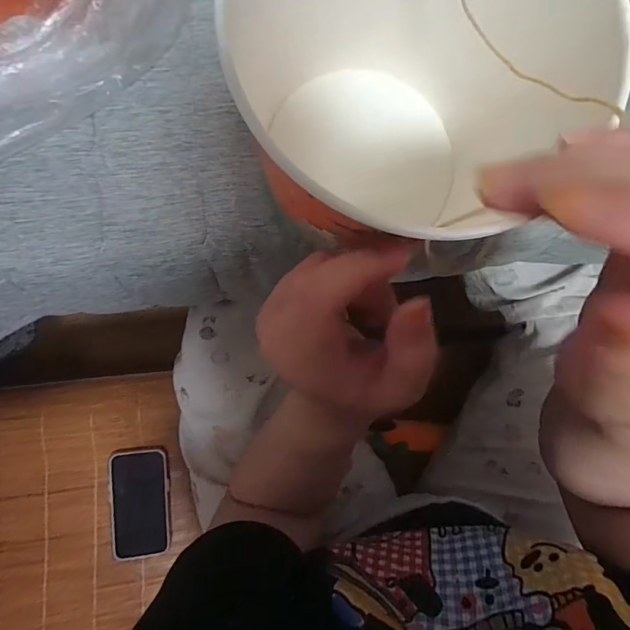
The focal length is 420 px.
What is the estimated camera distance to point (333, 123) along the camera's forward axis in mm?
279

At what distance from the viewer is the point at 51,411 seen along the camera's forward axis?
1.839 feet

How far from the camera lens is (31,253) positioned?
0.866 ft

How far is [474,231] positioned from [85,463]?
613 mm

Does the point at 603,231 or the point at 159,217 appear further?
the point at 159,217

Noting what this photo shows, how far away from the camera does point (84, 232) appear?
27.0 cm

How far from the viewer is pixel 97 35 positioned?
243 millimetres

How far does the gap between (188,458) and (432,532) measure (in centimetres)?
26.0

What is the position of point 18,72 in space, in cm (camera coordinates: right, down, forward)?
(-16.9, -13.8, 23.8)

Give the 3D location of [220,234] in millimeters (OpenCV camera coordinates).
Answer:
(-64, -54, 281)

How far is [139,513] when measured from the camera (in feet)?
1.913

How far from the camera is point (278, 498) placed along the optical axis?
35.6cm

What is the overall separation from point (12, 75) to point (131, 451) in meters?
0.490

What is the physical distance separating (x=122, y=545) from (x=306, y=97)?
1.988 ft

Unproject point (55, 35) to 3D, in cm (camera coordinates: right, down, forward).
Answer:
(-14.3, -15.5, 23.2)

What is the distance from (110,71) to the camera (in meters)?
0.258

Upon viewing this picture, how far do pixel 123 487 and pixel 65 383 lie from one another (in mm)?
163

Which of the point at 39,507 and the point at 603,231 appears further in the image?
the point at 39,507

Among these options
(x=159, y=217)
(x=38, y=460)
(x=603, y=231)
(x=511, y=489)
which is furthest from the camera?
(x=38, y=460)

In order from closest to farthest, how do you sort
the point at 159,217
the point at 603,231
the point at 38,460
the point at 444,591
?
the point at 603,231 → the point at 159,217 → the point at 444,591 → the point at 38,460

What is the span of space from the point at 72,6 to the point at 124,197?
102 mm

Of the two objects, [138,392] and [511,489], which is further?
[138,392]

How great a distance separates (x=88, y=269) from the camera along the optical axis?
0.278 metres
